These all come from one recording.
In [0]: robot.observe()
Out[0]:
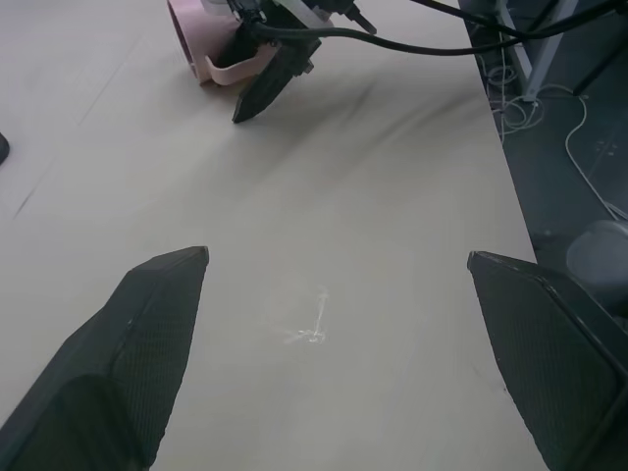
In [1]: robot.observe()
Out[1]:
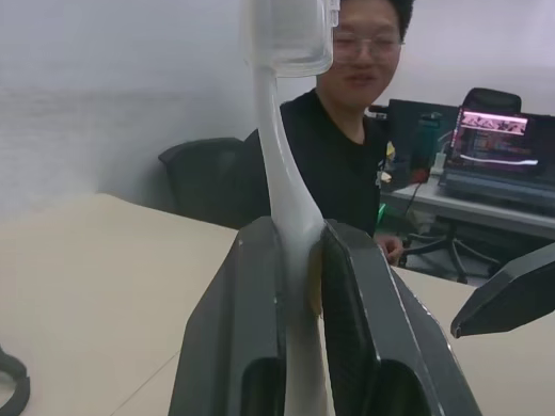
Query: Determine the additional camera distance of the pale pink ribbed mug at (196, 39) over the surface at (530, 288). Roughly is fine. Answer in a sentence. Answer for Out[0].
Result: Relative to the camera, the pale pink ribbed mug at (196, 39) is deeper than the surface at (530, 288) by 229 mm.
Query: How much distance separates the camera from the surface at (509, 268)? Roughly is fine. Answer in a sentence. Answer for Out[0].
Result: From where the picture was taken, the surface at (509, 268) is about 84 mm away.
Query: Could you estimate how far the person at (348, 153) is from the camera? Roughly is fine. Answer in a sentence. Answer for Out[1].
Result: The distance from the camera to the person at (348, 153) is 879 mm.
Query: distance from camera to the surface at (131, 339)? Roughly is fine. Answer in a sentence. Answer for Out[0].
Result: The estimated depth of the surface at (131, 339) from the camera is 61 mm.
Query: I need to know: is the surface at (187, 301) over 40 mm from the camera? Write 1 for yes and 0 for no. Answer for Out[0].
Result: 1
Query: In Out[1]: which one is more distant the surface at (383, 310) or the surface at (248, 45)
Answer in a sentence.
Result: Of the surface at (383, 310) and the surface at (248, 45), the camera is farther from the surface at (248, 45).
